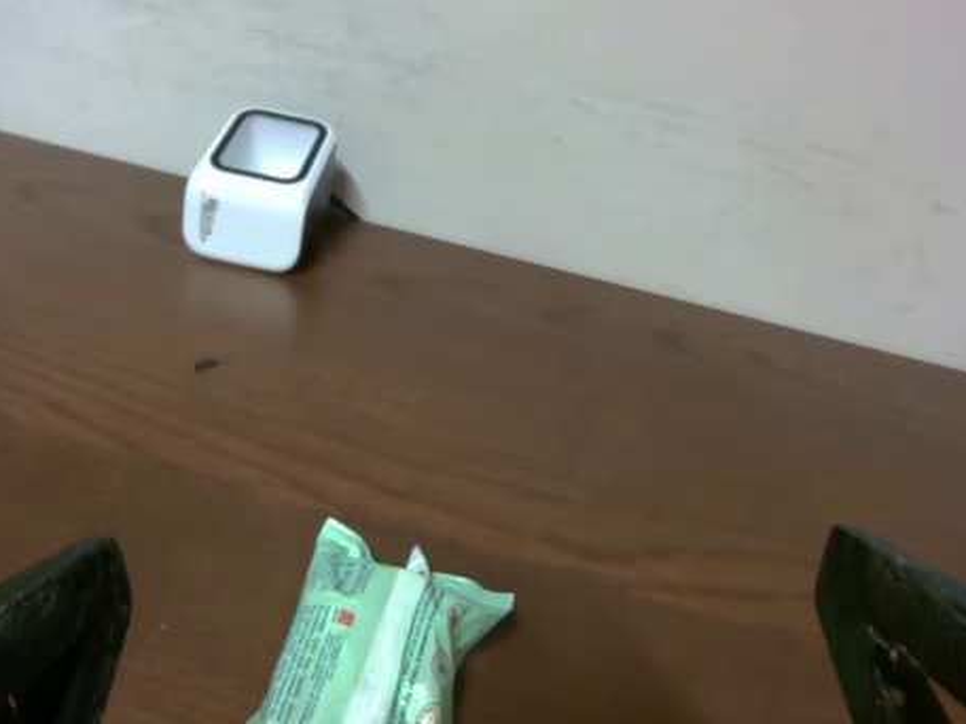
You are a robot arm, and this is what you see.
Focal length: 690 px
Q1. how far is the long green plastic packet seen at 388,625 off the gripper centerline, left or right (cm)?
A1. Probably 2.5 cm to the left.

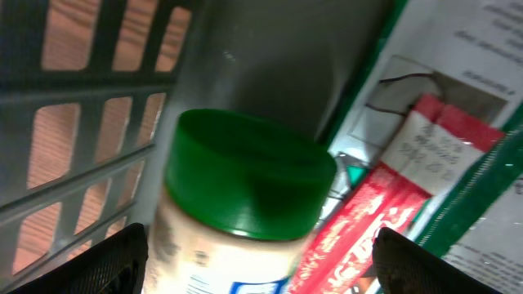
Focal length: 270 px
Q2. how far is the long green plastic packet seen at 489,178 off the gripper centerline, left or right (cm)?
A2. Probably 10.3 cm to the right.

